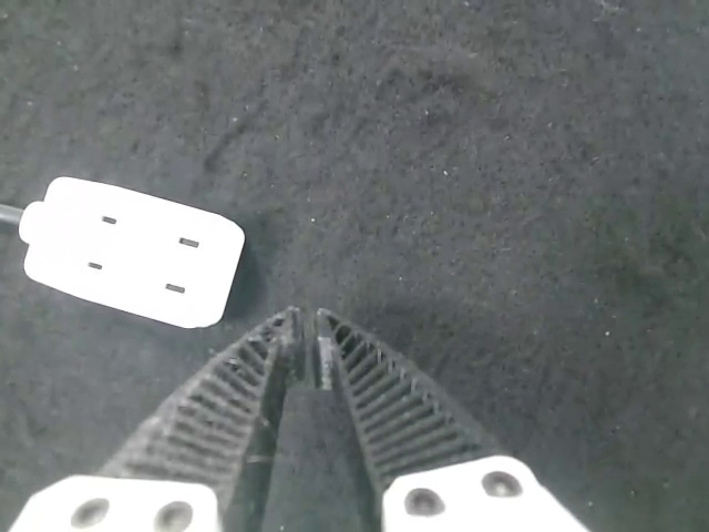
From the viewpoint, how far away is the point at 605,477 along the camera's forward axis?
0.147m

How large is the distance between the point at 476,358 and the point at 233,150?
0.095 m

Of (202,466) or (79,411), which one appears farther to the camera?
(79,411)

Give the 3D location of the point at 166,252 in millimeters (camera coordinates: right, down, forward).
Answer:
(-47, -2, 130)

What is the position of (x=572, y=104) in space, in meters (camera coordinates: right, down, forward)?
(0.070, -0.048, 0.158)

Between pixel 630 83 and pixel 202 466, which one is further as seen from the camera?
pixel 630 83

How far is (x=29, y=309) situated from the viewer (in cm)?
14.4

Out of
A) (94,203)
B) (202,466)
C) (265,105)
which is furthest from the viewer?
(265,105)

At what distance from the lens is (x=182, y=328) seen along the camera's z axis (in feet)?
0.477

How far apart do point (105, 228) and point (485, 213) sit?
4.22 inches

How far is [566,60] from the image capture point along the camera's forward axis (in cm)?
15.9

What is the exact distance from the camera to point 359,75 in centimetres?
15.5

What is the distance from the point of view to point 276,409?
108 millimetres

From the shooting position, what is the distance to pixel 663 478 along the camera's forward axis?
148mm

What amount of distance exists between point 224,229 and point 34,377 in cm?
7.0

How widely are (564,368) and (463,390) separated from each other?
0.031 m

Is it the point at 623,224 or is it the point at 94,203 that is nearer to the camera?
the point at 94,203

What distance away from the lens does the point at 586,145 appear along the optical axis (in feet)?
0.514

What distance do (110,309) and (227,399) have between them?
0.066m

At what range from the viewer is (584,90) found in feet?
0.519

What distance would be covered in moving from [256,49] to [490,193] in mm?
84

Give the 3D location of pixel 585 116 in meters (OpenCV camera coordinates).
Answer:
(0.074, -0.044, 0.158)

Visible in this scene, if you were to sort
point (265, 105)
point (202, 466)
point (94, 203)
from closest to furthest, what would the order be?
point (202, 466) < point (94, 203) < point (265, 105)
